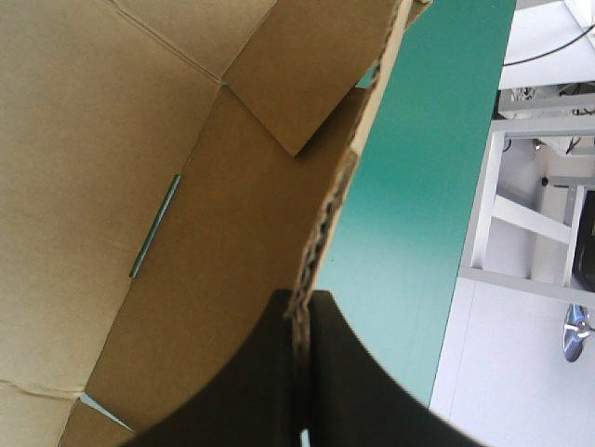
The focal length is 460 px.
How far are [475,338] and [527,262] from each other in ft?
1.73

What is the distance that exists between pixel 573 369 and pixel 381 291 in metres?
2.12

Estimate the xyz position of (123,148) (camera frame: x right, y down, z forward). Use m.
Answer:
(-0.081, -0.025, 0.216)

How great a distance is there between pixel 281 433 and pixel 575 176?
7.400 ft

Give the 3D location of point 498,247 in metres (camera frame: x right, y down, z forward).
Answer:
(0.733, 0.164, 1.675)

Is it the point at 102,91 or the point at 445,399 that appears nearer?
the point at 102,91

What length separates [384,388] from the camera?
0.249 ft

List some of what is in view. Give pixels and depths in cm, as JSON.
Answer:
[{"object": "board", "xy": [139, 141], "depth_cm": 22.0}]

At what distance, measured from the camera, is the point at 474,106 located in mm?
453

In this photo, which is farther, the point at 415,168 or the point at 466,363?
the point at 466,363

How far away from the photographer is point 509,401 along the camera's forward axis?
5.444ft

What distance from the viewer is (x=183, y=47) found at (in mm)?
228

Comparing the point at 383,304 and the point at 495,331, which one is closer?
the point at 383,304

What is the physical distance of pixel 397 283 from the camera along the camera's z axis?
15.64 inches

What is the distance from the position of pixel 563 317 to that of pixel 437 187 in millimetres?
1863

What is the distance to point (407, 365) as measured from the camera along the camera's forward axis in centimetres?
41.6

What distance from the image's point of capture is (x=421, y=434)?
2.44 inches

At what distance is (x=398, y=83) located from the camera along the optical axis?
0.37 meters
